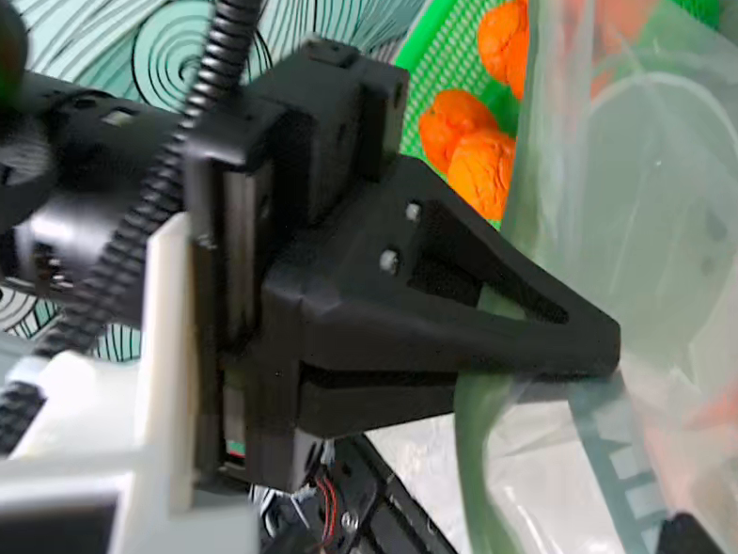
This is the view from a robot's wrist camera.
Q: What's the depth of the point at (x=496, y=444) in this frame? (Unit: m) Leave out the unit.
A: 0.156
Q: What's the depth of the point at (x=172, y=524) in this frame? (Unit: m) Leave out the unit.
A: 0.102
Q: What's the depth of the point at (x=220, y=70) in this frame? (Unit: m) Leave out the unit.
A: 0.133
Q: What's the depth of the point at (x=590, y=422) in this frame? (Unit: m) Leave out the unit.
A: 0.157
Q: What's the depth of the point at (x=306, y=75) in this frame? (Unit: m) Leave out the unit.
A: 0.151
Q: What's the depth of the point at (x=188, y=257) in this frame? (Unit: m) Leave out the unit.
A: 0.138
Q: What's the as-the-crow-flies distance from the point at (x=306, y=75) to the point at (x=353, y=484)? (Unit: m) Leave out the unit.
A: 0.455
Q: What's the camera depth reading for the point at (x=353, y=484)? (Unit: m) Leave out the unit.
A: 0.558
